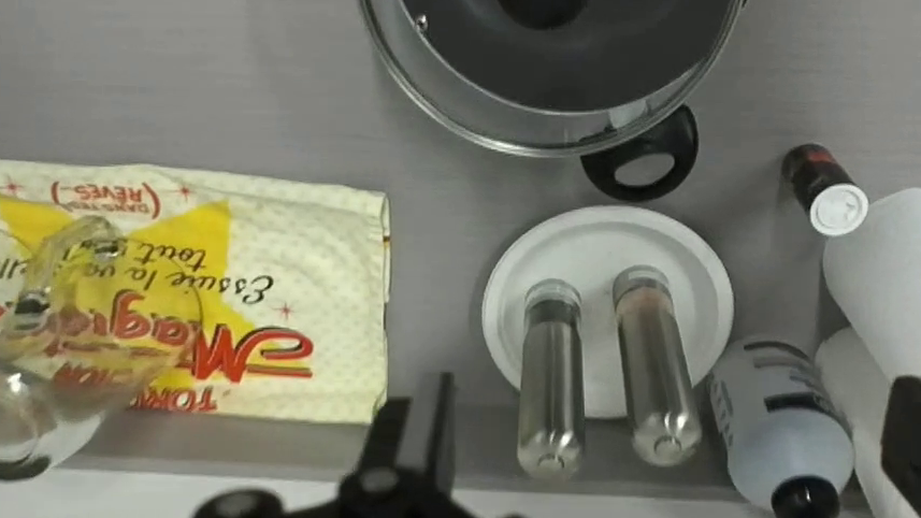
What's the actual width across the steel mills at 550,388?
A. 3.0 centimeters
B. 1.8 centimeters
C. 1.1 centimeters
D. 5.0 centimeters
D

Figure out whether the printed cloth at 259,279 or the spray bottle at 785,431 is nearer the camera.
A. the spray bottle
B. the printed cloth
A

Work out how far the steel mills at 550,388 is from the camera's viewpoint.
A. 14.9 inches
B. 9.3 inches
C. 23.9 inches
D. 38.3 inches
C

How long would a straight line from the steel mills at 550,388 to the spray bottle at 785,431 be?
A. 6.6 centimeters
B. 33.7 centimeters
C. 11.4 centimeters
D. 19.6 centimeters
D

